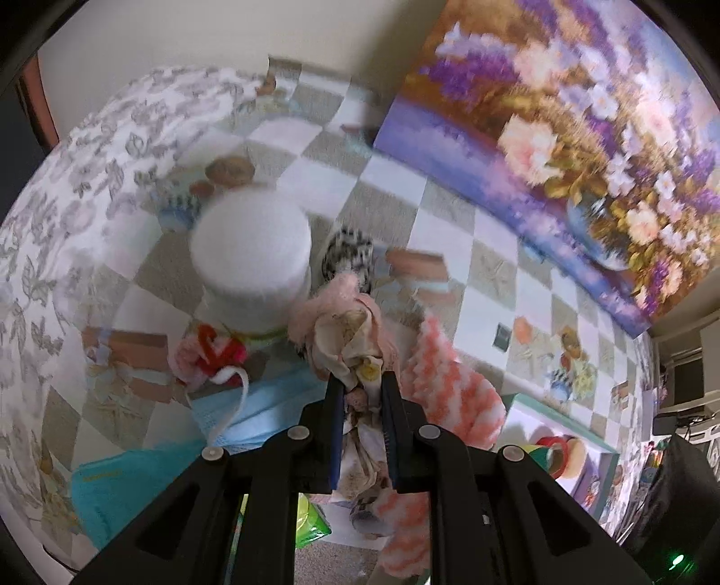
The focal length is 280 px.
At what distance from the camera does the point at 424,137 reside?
245 millimetres

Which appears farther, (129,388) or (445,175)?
(445,175)

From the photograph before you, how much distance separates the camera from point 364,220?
0.238m

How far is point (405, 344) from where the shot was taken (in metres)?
0.214

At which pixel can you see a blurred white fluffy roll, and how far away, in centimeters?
[251,251], 9.7 centimeters

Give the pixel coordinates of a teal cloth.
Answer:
(108,486)

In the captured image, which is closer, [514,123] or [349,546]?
[349,546]

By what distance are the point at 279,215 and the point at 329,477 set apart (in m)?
0.096

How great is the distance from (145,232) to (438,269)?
0.880 feet

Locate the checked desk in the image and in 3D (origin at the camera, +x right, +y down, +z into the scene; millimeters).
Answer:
[486, 251], at (137, -62, 269)

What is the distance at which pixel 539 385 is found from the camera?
24.0 cm

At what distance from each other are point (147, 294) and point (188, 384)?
80 millimetres

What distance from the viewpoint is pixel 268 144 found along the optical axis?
24.1 cm

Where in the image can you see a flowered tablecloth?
[90,147]

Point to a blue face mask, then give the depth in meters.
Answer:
[265,405], 0.150 meters

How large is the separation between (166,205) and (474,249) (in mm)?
306

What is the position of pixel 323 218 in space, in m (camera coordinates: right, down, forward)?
(-0.030, -0.078, 0.228)

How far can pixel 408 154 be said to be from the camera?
0.265m

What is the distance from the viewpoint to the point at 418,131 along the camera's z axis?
24.1 cm

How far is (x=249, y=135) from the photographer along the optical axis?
23.9cm

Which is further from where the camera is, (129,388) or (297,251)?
(129,388)

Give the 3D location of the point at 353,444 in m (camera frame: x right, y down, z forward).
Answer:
(-0.002, 0.058, 0.108)
